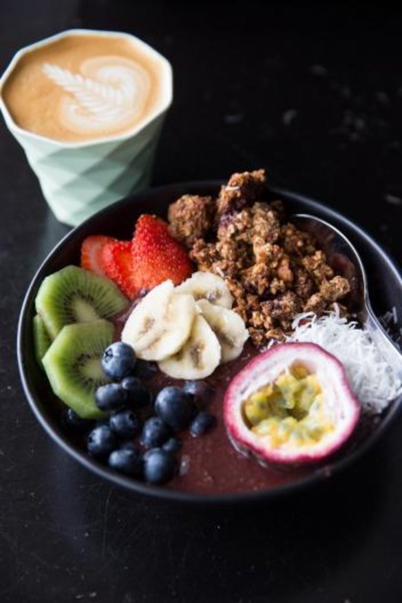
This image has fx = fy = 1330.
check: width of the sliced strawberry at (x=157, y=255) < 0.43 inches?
no

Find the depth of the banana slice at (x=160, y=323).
23.2 inches

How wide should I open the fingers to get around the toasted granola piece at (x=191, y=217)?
1.0 inches

